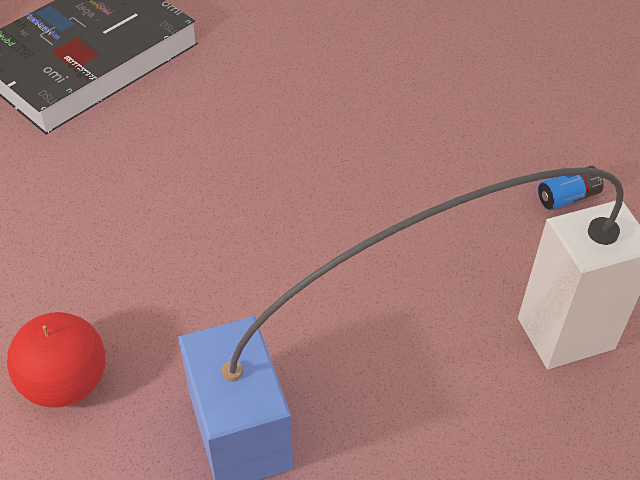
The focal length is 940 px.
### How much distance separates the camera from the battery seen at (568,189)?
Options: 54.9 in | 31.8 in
31.8 in

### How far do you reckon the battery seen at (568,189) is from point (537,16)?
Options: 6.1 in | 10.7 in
10.7 in

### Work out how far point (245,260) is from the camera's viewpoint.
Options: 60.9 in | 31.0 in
31.0 in

